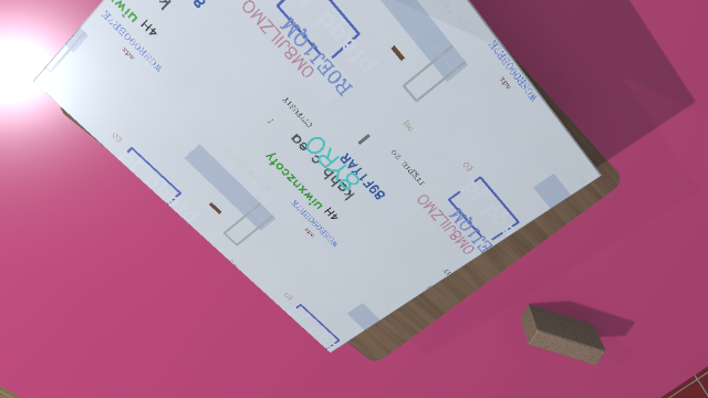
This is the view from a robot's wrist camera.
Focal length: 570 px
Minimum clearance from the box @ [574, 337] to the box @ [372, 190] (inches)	4.0 in
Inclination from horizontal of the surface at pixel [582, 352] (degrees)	1°
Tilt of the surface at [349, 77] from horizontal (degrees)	0°
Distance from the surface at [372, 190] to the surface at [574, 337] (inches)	8.0 in
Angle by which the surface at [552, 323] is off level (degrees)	90°
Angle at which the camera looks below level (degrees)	64°
